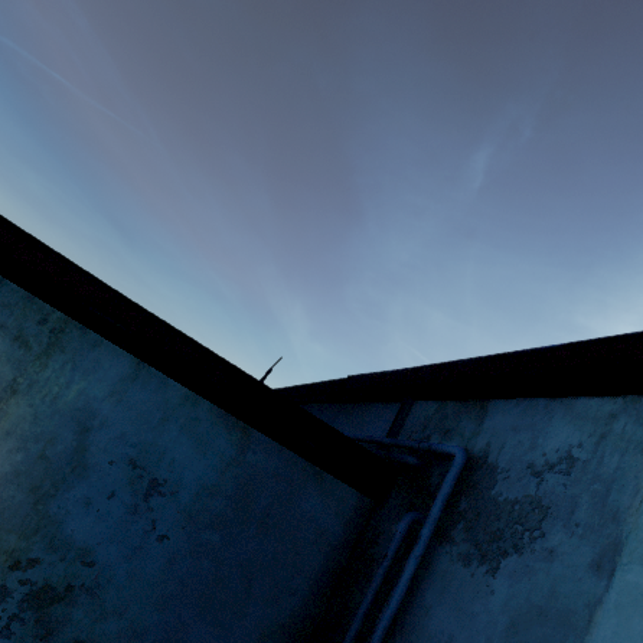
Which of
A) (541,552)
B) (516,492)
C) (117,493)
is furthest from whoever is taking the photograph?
(117,493)

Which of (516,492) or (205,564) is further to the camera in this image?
(205,564)

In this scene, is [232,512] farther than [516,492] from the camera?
Yes

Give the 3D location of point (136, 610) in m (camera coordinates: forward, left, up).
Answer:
(2.35, 1.05, -1.64)

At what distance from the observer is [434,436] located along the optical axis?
116 inches

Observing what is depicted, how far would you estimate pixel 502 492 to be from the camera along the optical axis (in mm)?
2206

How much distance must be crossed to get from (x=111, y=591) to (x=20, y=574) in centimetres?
48

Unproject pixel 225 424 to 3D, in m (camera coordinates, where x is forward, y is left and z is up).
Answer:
(2.74, 0.60, -0.65)

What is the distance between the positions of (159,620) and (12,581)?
2.67 ft

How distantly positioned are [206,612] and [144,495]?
0.78 m

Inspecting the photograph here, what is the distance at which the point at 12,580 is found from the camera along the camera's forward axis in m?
2.17

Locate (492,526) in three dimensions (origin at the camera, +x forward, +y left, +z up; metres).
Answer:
(2.12, -0.79, -0.97)

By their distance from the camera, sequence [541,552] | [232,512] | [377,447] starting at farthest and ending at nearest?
[377,447], [232,512], [541,552]

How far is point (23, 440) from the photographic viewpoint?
2.32 metres

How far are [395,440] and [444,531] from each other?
0.78m

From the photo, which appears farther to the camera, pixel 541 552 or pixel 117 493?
pixel 117 493

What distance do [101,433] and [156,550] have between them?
29.3 inches

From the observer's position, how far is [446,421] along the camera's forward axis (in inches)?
116

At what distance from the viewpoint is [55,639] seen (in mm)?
2185

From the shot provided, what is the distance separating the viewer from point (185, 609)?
2448 mm

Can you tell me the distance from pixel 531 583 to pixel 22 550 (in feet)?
8.09

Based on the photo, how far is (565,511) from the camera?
1.88 meters

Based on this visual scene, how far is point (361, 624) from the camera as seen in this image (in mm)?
2250
